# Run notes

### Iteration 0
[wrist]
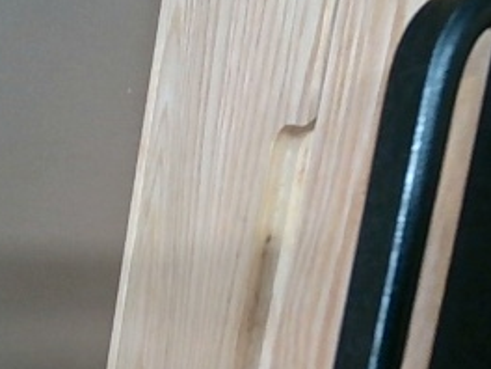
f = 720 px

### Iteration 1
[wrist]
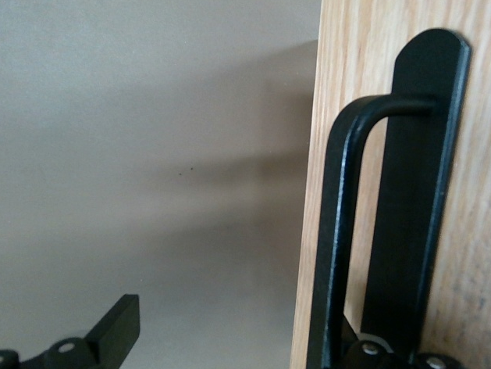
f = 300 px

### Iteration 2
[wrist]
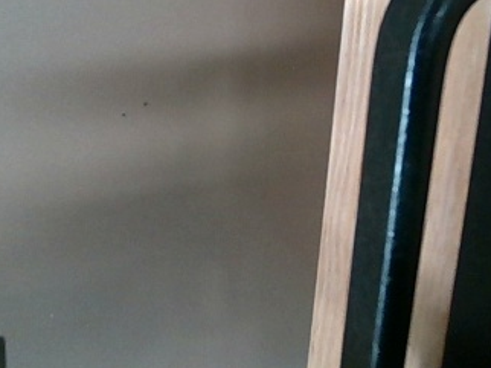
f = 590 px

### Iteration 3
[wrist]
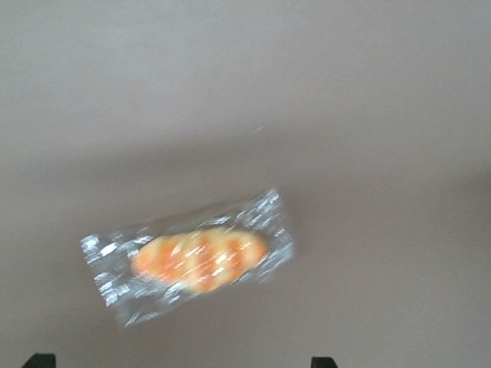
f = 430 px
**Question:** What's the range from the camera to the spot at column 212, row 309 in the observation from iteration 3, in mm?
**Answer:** 485 millimeters

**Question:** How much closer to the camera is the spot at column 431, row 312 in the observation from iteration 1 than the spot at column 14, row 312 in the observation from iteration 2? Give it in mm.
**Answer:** 254 millimeters

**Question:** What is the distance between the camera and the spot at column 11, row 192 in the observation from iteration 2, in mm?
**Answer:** 337 millimeters

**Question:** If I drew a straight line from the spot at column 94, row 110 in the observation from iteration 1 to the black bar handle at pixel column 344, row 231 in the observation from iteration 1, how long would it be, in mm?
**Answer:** 286 millimeters

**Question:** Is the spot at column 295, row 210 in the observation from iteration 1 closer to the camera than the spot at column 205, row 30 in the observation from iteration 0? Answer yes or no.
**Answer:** No

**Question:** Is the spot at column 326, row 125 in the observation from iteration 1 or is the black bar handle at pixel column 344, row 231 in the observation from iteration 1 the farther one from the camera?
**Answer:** The spot at column 326, row 125 in the observation from iteration 1

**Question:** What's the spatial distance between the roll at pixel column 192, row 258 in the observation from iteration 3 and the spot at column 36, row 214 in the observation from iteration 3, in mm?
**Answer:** 167 millimeters

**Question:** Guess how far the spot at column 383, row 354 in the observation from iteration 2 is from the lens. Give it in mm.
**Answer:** 105 millimeters

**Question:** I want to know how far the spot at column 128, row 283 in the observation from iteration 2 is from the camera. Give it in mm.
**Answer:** 381 millimeters

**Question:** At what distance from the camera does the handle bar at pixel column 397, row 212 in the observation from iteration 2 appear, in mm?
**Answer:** 98 millimeters

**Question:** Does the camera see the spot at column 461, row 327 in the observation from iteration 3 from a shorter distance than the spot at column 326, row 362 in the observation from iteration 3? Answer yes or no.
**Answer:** No

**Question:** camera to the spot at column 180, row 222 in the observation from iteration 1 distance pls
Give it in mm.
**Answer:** 351 millimeters

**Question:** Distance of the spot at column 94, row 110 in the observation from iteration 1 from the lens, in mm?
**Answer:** 300 millimeters

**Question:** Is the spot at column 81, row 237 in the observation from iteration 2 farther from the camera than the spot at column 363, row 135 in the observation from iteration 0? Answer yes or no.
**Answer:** Yes

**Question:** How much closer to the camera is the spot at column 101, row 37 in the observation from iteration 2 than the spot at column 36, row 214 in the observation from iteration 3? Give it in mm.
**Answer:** 108 millimeters

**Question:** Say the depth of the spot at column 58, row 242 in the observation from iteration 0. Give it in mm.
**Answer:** 356 millimeters

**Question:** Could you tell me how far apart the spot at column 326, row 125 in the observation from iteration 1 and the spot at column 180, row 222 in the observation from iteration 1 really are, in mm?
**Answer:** 230 millimeters

